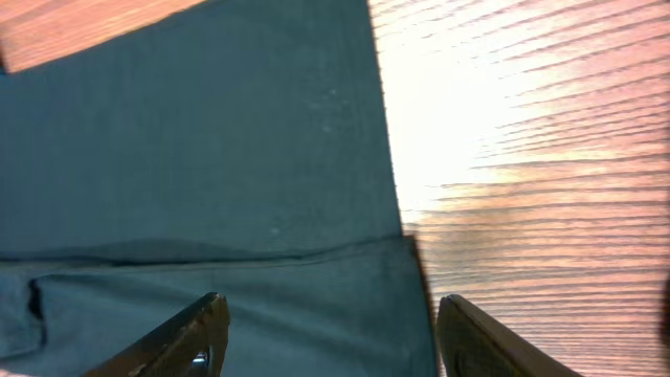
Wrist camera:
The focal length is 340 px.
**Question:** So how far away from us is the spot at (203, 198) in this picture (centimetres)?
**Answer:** ~29.1 cm

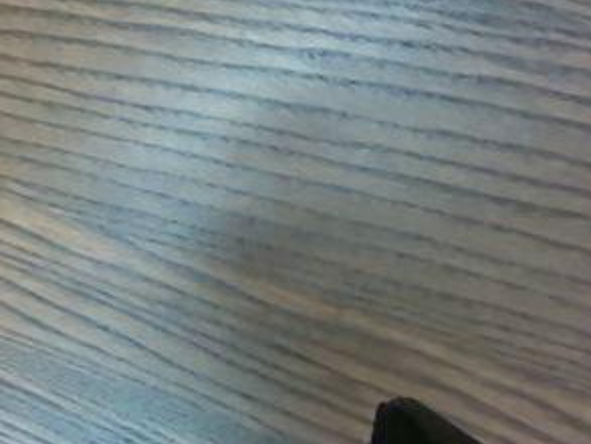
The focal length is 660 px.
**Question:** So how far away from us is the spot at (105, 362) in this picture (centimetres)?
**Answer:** ~24.9 cm

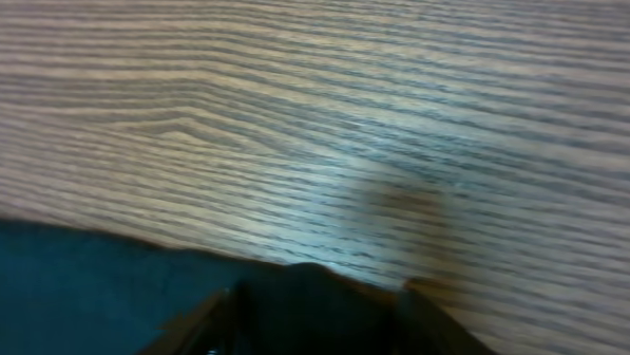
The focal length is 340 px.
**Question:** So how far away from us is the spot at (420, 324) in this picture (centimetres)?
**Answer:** ~7.4 cm

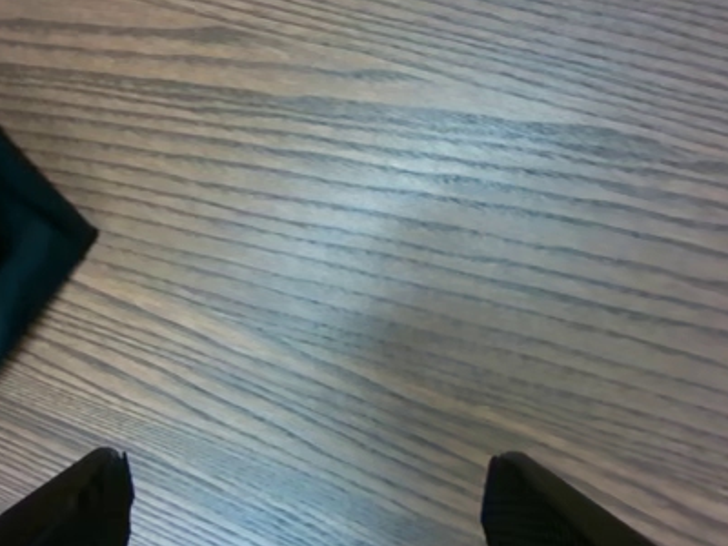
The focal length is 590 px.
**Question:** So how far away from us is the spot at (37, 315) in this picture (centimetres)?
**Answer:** ~26.2 cm

